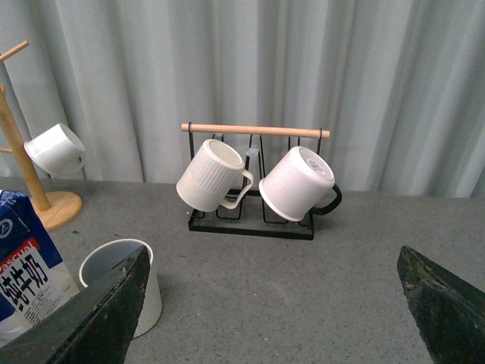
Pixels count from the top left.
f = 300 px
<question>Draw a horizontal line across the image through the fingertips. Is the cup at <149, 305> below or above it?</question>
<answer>below</answer>
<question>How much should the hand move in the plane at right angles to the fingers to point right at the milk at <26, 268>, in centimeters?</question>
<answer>left 21.1 and down 13.9</answer>
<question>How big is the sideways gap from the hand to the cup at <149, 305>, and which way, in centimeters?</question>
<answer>left 12.2</answer>
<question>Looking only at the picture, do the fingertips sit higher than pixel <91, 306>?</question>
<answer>yes</answer>
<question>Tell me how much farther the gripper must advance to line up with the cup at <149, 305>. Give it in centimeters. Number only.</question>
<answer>16.6</answer>
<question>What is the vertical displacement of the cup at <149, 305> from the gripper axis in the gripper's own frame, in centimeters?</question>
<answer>down 23.9</answer>
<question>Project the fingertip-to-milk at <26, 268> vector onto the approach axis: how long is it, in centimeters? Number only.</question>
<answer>12.7</answer>
